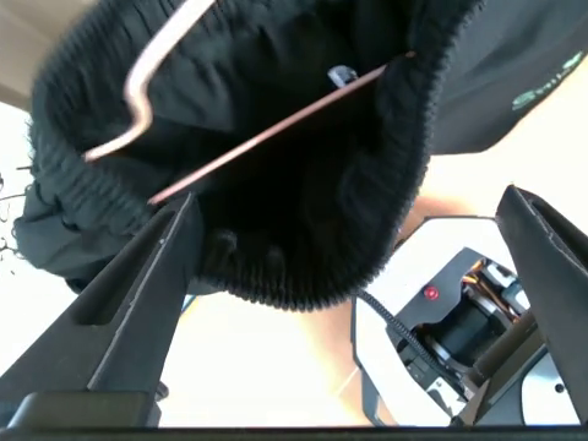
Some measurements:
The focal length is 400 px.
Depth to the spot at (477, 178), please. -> 1155 mm
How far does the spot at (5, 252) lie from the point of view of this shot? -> 567 mm
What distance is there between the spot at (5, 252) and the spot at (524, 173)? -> 1243 mm
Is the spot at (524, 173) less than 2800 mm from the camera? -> yes
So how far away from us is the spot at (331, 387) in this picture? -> 1158 mm
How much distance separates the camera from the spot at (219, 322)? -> 1242 mm
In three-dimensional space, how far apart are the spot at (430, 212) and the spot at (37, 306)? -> 984 mm
